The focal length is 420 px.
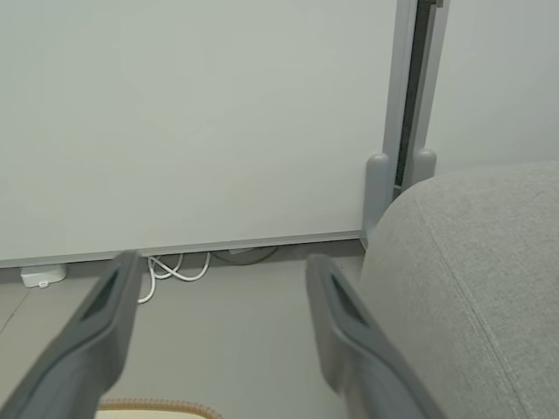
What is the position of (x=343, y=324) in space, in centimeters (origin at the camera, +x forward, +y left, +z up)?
(8.4, -1.3, -2.3)

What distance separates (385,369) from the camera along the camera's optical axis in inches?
2.89

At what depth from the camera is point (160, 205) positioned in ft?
2.606

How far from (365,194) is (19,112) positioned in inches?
24.87

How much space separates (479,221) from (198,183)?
1.661 ft

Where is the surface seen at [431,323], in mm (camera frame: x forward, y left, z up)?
(346, -121, -92)

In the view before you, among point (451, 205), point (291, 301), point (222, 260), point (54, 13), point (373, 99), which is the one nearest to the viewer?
point (451, 205)

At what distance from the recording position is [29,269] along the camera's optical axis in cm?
86.0

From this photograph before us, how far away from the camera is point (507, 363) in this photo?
276 millimetres

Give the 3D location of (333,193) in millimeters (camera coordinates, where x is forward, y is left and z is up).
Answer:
(815, -100, 29)

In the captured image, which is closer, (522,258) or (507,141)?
(522,258)

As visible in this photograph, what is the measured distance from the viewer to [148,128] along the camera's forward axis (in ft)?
2.338

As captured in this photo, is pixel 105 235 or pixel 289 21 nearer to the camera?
pixel 289 21

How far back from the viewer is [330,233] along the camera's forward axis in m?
0.865

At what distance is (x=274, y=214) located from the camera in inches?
32.50

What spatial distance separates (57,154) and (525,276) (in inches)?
28.21

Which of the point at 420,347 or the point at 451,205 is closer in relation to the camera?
the point at 420,347

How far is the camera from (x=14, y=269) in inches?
36.45

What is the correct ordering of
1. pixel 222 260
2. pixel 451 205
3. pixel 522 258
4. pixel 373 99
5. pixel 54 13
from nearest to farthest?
1. pixel 522 258
2. pixel 451 205
3. pixel 54 13
4. pixel 373 99
5. pixel 222 260

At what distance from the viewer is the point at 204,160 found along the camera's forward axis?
0.755 meters

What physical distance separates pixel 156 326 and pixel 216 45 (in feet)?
1.650

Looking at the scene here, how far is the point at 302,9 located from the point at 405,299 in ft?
1.510

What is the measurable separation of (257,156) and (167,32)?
0.247m
